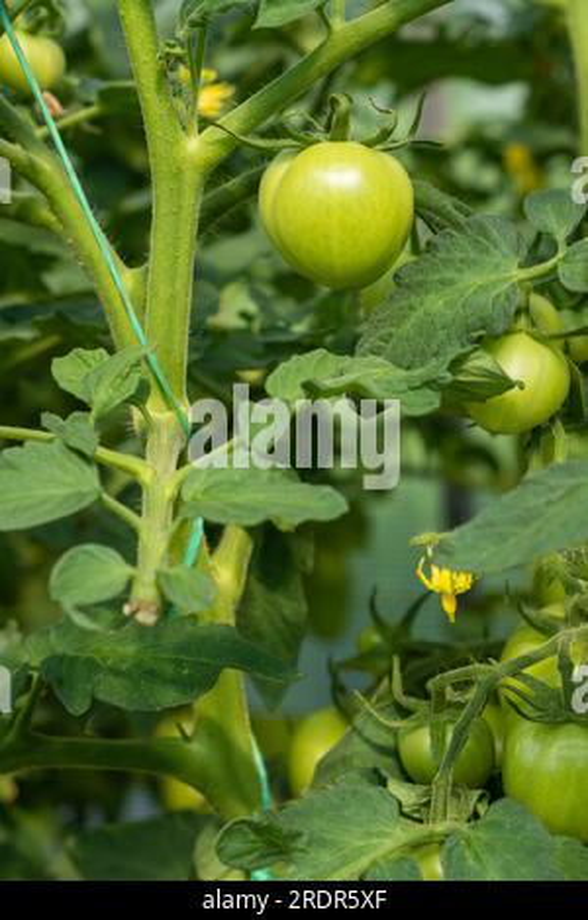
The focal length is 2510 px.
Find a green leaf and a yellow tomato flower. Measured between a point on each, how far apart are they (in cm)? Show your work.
Green leaf: at (144, 662), depth ≈ 98.8 cm
Yellow tomato flower: at (445, 586), depth ≈ 100.5 cm
Gap across the image ≈ 12.4 cm
Depth gap = 100.5 - 98.8 = 1.7 cm
Straight-line distance = √(gap across the image² + depth gap²) = √(12.4² + 1.7²) = 12.5 cm
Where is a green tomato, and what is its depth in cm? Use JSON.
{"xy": [338, 212], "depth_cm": 97.4}
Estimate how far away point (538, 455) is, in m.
1.04
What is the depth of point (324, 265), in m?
0.99
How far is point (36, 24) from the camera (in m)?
1.21
